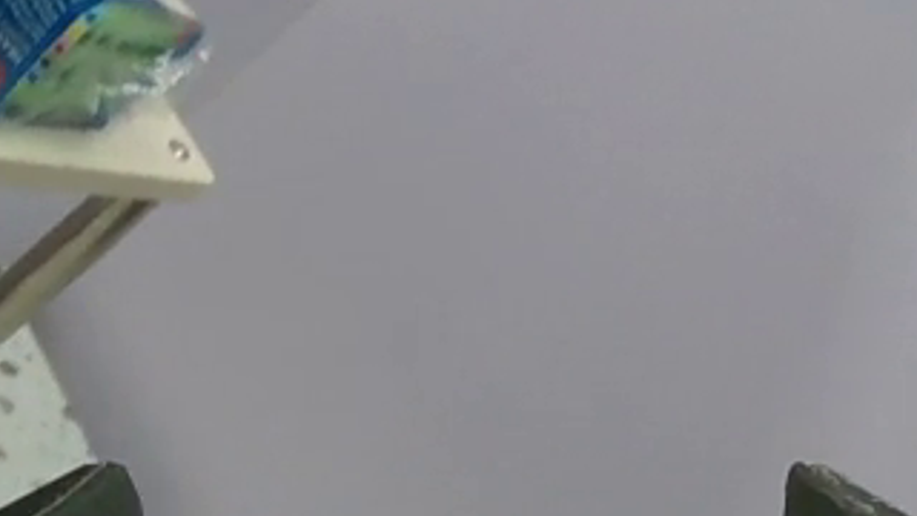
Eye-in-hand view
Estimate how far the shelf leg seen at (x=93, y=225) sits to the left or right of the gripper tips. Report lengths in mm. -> left 192 mm
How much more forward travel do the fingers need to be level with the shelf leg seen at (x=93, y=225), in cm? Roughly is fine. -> ~30 cm
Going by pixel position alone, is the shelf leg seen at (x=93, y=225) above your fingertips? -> yes
